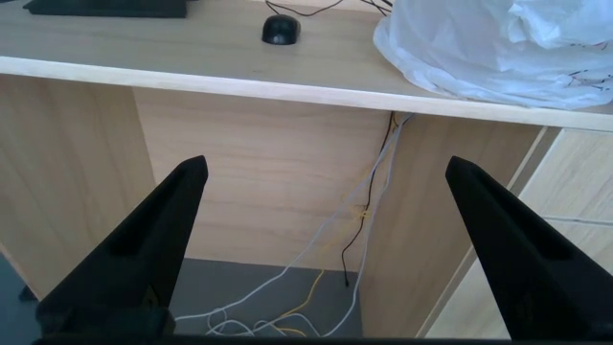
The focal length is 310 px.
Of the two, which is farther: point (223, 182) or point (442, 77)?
point (223, 182)

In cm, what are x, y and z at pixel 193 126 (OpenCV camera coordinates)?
(-28.6, -14.3, 83.2)

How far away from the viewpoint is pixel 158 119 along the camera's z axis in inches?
32.08

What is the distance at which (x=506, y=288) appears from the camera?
92 millimetres

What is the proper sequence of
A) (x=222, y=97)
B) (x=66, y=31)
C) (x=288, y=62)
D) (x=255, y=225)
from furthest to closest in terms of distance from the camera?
1. (x=255, y=225)
2. (x=222, y=97)
3. (x=66, y=31)
4. (x=288, y=62)

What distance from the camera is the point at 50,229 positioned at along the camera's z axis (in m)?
0.584

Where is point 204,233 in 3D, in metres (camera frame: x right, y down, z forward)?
(-0.348, 0.189, 1.123)

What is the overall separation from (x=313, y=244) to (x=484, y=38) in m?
0.910

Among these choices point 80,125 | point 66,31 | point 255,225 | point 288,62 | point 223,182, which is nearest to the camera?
point 288,62

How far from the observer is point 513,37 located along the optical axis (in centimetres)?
23.7

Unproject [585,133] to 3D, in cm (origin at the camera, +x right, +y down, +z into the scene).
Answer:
(30.0, -5.0, 32.1)

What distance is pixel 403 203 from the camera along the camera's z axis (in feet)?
2.429

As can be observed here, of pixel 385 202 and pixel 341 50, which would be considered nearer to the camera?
pixel 341 50

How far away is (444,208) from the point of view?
542 millimetres

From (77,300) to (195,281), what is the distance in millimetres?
1166

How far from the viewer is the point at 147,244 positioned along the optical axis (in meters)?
0.084

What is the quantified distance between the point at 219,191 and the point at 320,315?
0.535 metres

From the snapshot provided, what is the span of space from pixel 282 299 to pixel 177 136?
2.098ft

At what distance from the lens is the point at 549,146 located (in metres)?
0.337

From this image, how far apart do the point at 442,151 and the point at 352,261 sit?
26.28 inches

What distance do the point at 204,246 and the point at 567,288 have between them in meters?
1.204

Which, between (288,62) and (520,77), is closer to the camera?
(520,77)

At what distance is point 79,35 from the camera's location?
1.286 ft
